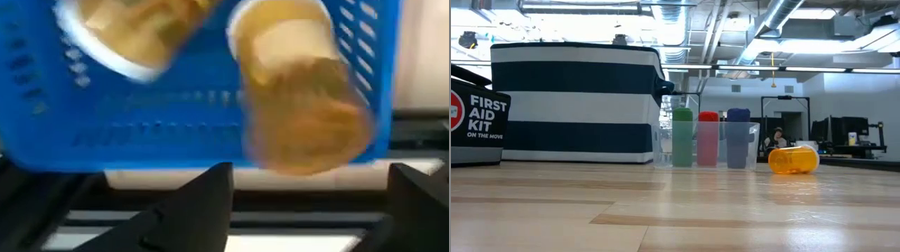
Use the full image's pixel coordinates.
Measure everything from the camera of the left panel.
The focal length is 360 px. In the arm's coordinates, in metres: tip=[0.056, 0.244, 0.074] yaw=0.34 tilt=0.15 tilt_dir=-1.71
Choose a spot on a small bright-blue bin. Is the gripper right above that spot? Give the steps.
Small bright-blue bin: at (19, 89)
Where the gripper would land: (310, 70)
Offset right in the picture: about -0.126 m
Offset up in the picture: about 0.002 m
Picture right, in the arm's axes = (cos(yaw), sin(yaw)) = (cos(0.34), sin(0.34)) = (0.943, 0.333)
Picture up, in the arm's axes = (-sin(yaw), cos(yaw)) = (-0.333, 0.943)
Move = offset right * picture right + offset up * picture up = -0.126 * (0.943, 0.333) + 0.002 * (-0.333, 0.943) = (-0.119, -0.040) m
Goal = tip + move = (0.056, 0.244) + (-0.119, -0.040) = (-0.063, 0.204) m
Distance to move = sqrt((-0.119)^2 + (-0.040)^2) = 0.126 m
Lined up (within 0.02 m)? 0.126 >= 0.02, so no
